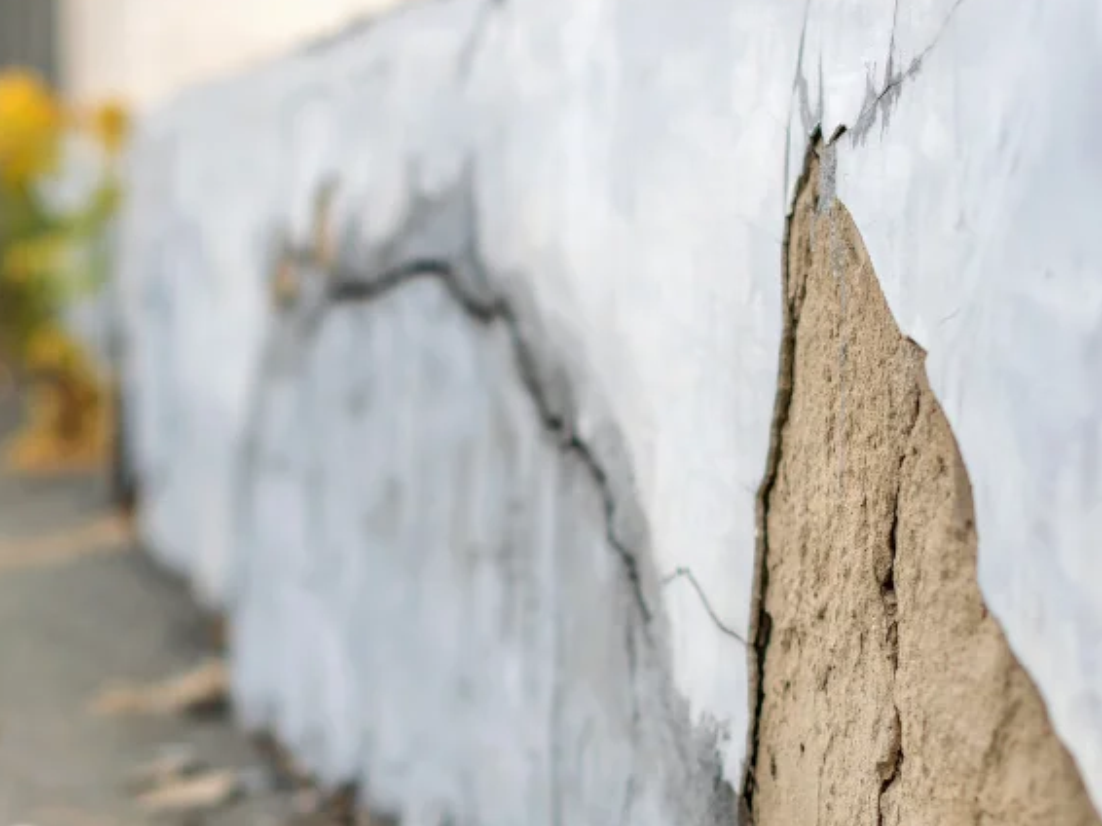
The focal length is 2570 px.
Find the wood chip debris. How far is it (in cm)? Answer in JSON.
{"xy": [168, 694], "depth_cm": 152.6}
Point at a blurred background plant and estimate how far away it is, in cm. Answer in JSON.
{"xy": [24, 238], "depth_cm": 242.1}
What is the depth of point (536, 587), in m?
1.108
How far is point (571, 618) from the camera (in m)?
1.077
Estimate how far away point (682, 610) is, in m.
0.998
